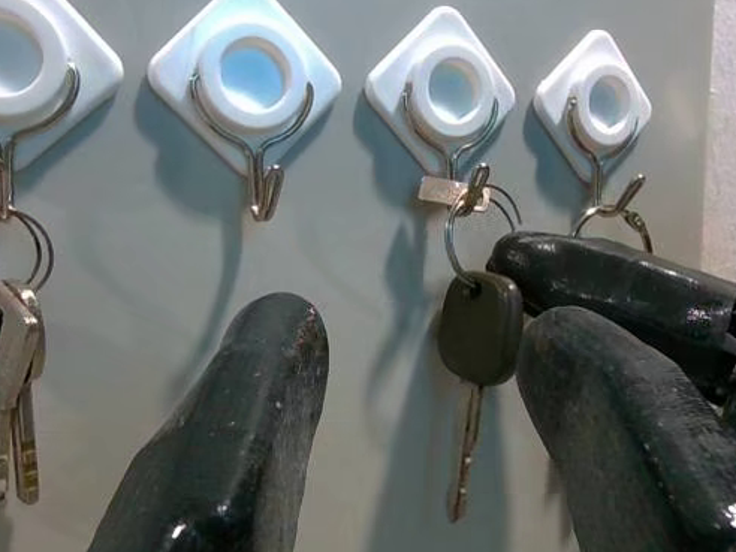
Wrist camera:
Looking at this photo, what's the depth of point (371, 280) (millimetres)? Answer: 180 millimetres
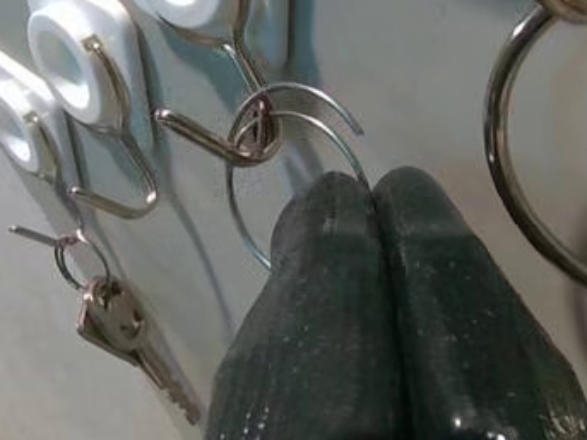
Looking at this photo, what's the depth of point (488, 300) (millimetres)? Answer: 70 millimetres
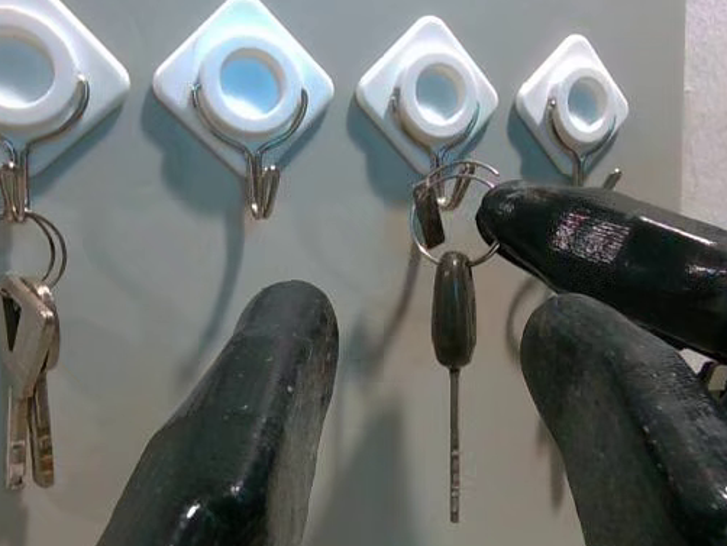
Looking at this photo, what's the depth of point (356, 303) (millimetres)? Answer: 186 millimetres
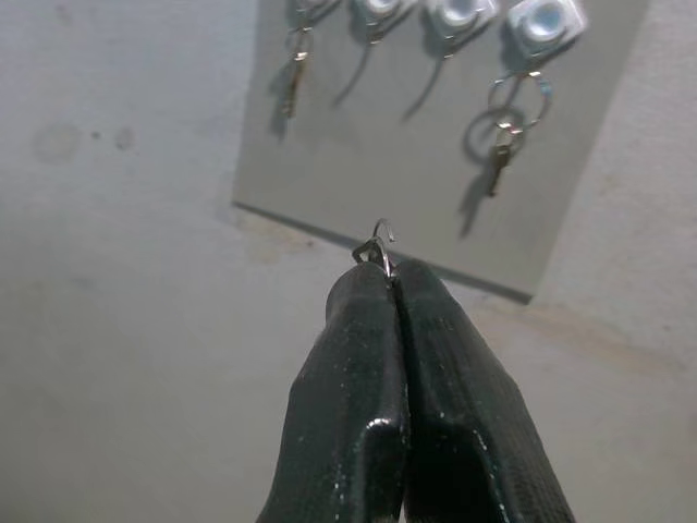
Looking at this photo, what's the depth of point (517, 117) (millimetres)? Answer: 312 millimetres
